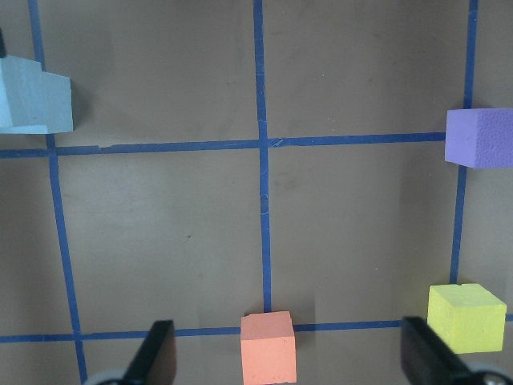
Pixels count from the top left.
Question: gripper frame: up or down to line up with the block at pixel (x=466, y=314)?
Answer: down

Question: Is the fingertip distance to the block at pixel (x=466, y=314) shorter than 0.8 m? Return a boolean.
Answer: true

